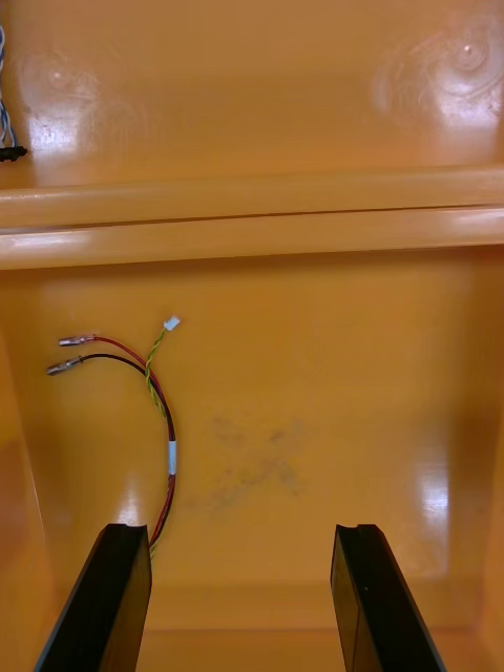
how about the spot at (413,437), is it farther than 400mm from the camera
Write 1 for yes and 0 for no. 0
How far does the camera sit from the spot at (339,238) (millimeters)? About 165mm
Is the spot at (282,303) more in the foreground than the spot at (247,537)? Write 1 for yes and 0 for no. 1
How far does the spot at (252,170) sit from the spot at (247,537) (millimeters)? About 230mm
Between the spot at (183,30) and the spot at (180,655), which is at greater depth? The spot at (180,655)
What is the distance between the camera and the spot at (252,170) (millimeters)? About 219mm
